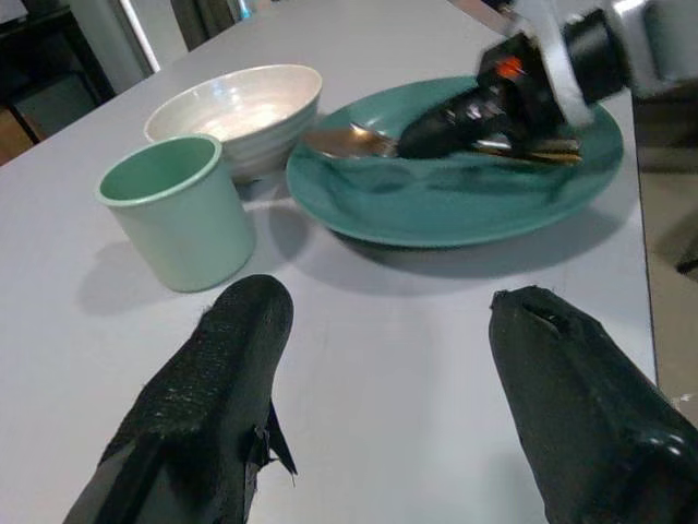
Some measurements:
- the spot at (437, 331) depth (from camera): 242 mm
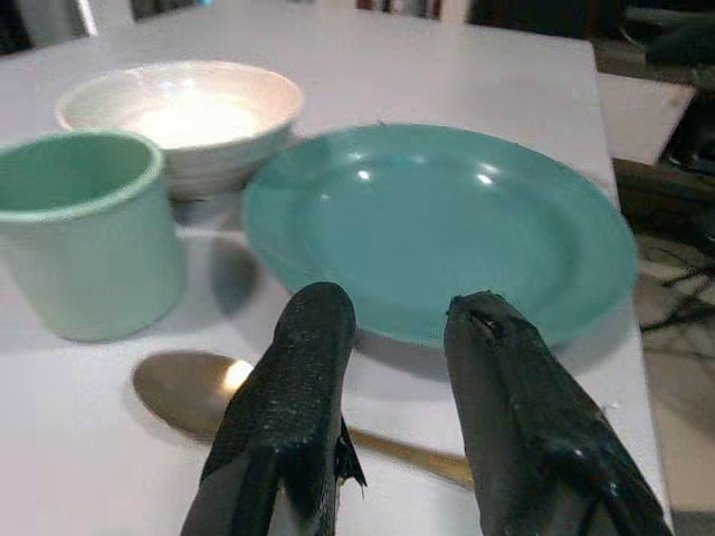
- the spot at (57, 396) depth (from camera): 209 mm
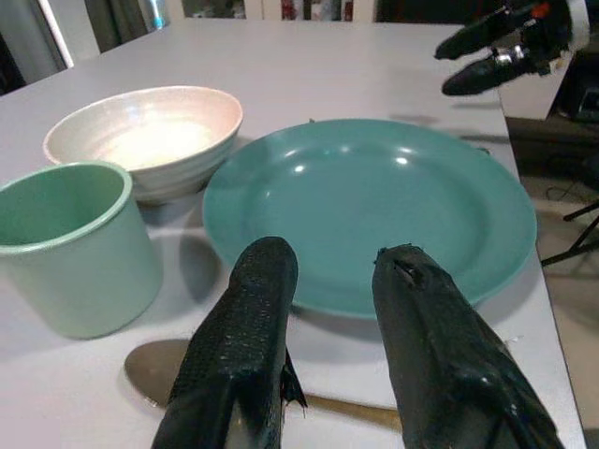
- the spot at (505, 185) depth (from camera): 281 mm
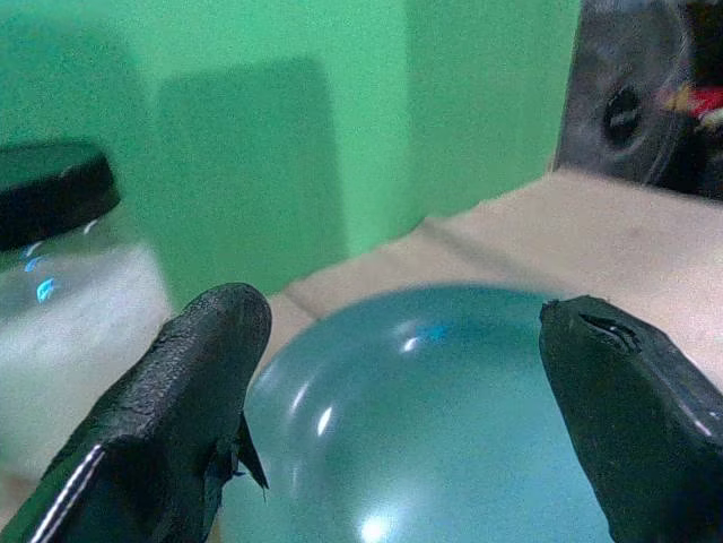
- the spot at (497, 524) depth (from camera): 199 mm
